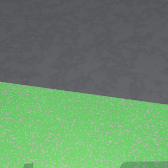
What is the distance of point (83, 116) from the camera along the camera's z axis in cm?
14.8

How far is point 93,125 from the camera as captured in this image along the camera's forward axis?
5.62 inches

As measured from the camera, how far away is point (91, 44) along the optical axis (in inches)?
56.61

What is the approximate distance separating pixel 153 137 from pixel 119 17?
163.9cm

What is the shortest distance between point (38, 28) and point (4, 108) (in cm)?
159.1

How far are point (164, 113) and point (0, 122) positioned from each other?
0.421 ft

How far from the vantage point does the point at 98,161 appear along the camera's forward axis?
0.414 feet

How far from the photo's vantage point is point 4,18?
179.1cm

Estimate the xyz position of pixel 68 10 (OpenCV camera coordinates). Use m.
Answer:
(-0.141, -0.677, 1.768)

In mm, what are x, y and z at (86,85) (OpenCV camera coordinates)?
(15, 10, 1191)

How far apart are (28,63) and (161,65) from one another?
91.5 centimetres

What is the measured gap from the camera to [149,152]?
12.6cm

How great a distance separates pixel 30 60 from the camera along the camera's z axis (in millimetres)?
1390

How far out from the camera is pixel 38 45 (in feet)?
4.888

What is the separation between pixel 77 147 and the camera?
133mm

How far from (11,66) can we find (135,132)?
1362 millimetres

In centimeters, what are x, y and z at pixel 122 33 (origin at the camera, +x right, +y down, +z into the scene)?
(30.0, -39.9, 148.6)

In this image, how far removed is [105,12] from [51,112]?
1695 millimetres
